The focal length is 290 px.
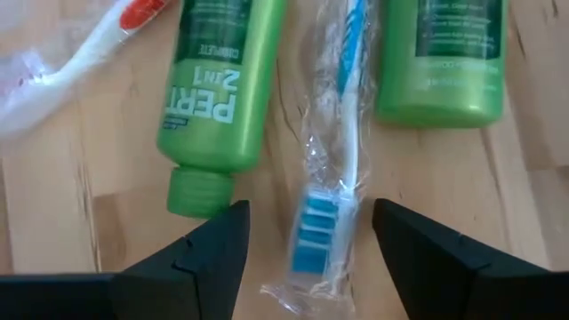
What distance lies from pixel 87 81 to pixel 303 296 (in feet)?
0.40

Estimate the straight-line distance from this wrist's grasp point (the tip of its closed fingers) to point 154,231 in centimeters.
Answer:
6.5

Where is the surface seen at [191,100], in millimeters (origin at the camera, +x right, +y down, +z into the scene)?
(-29, -18, 85)

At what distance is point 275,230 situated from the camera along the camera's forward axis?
0.348 feet

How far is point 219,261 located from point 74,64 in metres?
0.10

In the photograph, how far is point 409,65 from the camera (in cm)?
7.7

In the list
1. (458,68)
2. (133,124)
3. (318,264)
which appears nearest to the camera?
(458,68)

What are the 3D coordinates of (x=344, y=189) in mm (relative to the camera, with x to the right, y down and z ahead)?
(18, 9, 94)

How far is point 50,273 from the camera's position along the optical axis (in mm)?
119

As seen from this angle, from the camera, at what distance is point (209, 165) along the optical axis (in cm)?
8.8

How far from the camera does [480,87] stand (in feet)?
0.23

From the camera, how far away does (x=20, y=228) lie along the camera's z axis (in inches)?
4.78

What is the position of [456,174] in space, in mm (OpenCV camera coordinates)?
(57, 5, 98)

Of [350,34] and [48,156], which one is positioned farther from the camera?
[48,156]

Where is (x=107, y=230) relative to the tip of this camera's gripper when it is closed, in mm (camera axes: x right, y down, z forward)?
(-85, 10, 7)

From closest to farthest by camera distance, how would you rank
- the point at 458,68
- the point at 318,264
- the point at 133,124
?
1. the point at 458,68
2. the point at 318,264
3. the point at 133,124

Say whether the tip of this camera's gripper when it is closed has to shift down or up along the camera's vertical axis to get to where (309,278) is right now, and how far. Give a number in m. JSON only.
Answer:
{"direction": "down", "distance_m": 0.020}

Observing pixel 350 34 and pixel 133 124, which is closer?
pixel 350 34

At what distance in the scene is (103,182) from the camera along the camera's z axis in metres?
0.12

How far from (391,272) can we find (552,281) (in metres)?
0.05

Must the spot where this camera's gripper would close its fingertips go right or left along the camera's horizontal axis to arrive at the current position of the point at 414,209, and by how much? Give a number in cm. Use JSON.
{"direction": "right", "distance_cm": 3.3}

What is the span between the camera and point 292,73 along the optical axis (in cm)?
10.7

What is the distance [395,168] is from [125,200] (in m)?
0.10

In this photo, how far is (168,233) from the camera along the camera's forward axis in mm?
112

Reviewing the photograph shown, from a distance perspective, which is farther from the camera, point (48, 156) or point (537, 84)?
point (48, 156)

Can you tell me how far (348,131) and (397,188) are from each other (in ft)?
0.09

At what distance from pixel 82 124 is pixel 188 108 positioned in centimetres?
6.6
